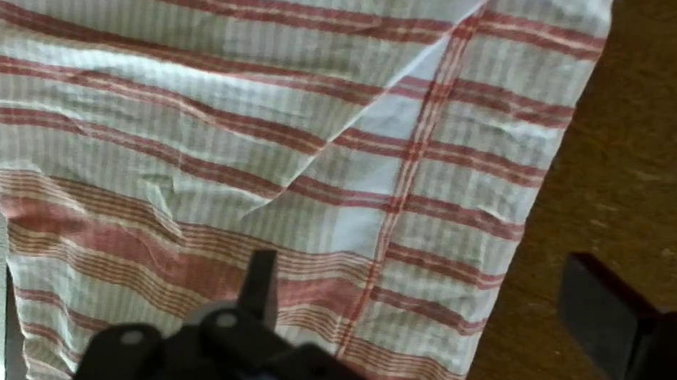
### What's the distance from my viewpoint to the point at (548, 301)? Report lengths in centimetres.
26.2 cm.

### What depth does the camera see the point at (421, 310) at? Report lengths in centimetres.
27.5 cm.

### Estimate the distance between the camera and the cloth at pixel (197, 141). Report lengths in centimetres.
25.9 cm.

